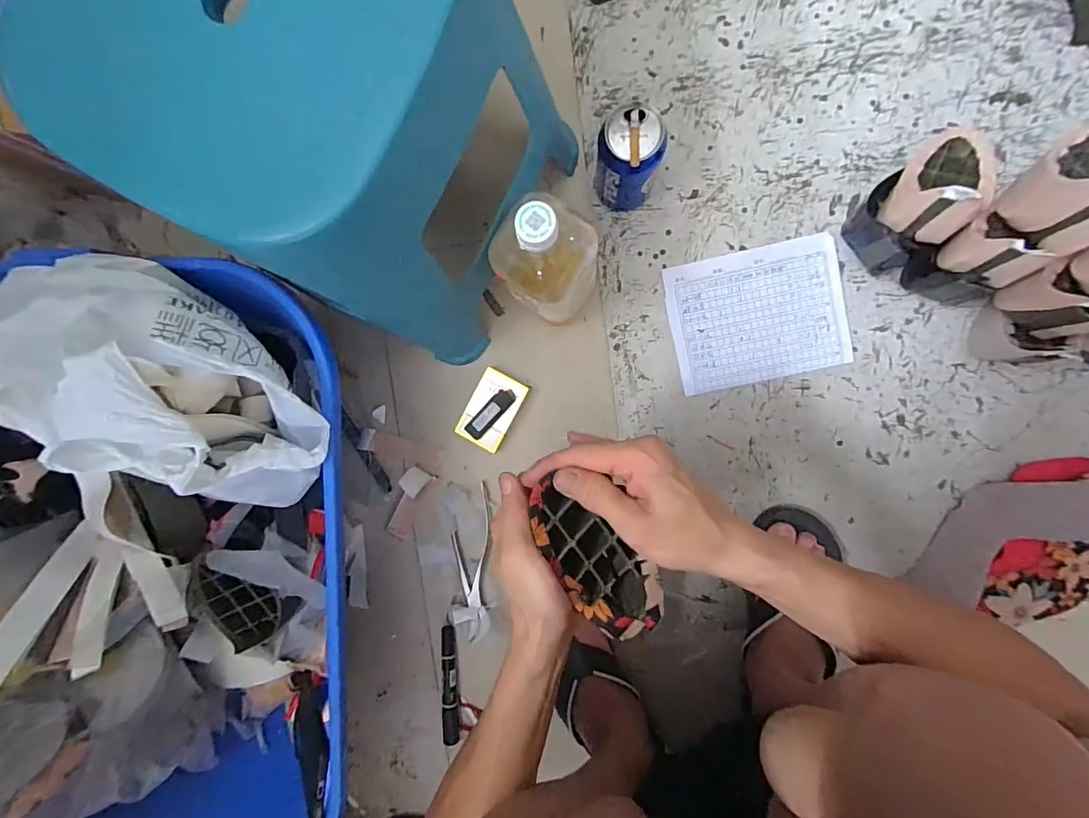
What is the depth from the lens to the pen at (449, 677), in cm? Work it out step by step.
Edges: (448, 622), (452, 746)
True size across the view: about 15.3 cm
Size in pixels = sqrt((452 - 448)^2 + (746 - 622)^2) = 124 px
Focal length: about 470 px
Depth = focal length * true size / size in pixels = 470 * 15.3 / 124 = 58.0 cm
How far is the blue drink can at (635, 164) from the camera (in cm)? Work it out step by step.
Edges: (646, 105), (608, 209)
True size across the view: about 11.4 cm
Size in pixels = sqrt((646 - 608)^2 + (209 - 105)^2) = 111 px
Depth = focal length * true size / size in pixels = 470 * 11.4 / 111 = 48.3 cm
